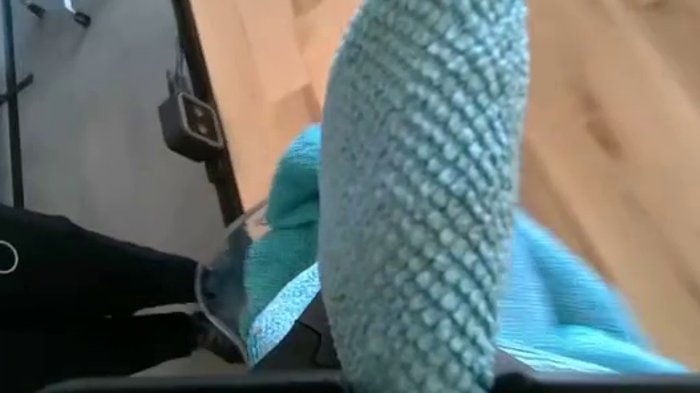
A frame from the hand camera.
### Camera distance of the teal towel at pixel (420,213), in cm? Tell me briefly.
Looks like 5.9 cm.

